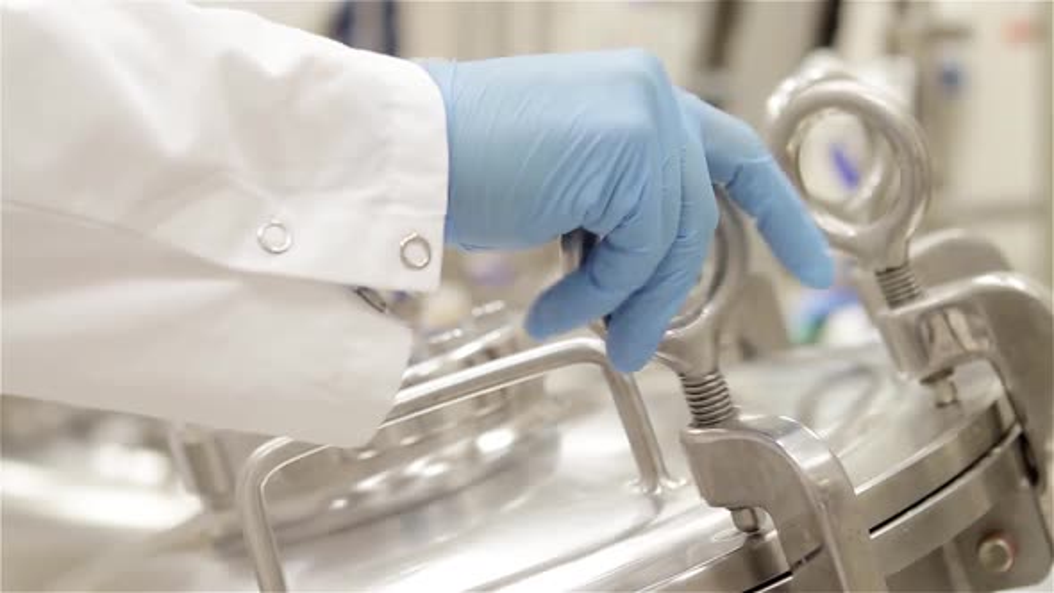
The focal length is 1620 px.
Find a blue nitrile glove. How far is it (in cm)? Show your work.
Location: (610, 186)
Edges: (424, 65), (828, 283)
Span in the image = √((828 − 424)² + (283 − 65)²) = 459 px
Actual span ≈ 17.2 cm
Distance from the camera = focal length × actual span / span in the image = 1620 × 17.2 / 459 = 60.7 cm
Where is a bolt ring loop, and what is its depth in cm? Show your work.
Location: (903, 149)
Edges: (813, 83), (906, 258)
Span in the image = √((906 − 813)² + (258 − 83)²) = 198 px
Actual span ≈ 8.3 cm
Distance from the camera = focal length × actual span / span in the image = 1620 × 8.3 / 198 = 67.9 cm
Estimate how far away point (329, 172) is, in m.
0.613
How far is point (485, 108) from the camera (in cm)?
61.3
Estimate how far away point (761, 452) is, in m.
0.562
